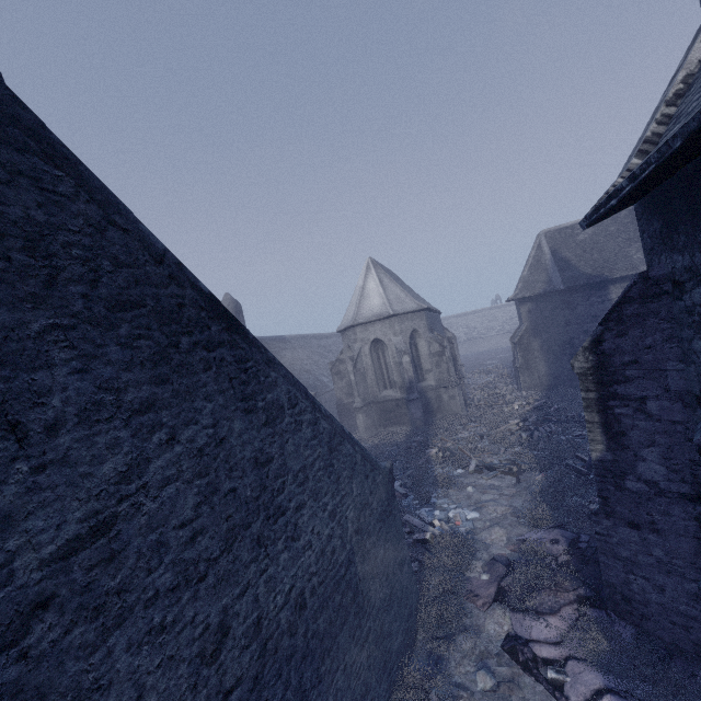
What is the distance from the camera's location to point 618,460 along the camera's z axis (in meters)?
5.71

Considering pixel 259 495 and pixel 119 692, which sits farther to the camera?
pixel 259 495

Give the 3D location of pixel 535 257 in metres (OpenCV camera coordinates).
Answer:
(13.76, -6.90, 26.12)

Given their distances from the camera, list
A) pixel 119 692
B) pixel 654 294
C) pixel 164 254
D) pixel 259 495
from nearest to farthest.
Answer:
pixel 119 692
pixel 164 254
pixel 259 495
pixel 654 294

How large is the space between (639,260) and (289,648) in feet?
90.7

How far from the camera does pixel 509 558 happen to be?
8812 millimetres

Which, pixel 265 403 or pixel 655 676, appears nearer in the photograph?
pixel 265 403

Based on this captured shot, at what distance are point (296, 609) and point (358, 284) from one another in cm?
2251

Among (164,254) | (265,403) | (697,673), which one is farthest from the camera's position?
(697,673)

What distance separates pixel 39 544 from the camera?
2.18 meters

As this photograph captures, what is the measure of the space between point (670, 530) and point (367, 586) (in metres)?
4.73

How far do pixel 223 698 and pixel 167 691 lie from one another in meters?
0.70

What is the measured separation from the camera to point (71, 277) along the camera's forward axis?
2.64 metres

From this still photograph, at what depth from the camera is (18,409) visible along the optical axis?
2215 millimetres

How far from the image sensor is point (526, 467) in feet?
44.3

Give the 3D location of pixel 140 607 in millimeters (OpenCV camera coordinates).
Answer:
(-1573, 1926, 2629)

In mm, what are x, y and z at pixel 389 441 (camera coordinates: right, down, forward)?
(2193, 5158, 19766)

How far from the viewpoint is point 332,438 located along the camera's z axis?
18.6 ft

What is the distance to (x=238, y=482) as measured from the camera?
3721 mm

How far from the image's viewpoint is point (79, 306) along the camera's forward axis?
8.71ft

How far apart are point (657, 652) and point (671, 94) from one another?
824 cm

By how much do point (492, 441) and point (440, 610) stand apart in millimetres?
10879
